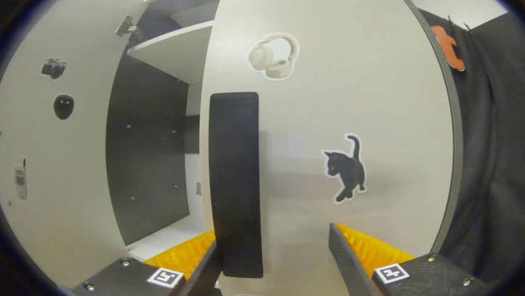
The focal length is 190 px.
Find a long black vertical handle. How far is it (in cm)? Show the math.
Pixel: (234, 180)
Opposite edges: (210, 186), (260, 185)
Span in the image = sqrt((260 - 210)**2 + (186 - 185)**2) = 50 px
Actual span ~ 3.1 cm
Distance = focal length * actual span / span in the image = 190 * 3.1 / 50 = 11.8 cm
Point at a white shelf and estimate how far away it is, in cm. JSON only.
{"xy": [174, 51], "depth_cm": 28.9}
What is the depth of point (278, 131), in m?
0.149
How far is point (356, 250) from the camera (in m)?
0.098
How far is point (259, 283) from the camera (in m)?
0.141
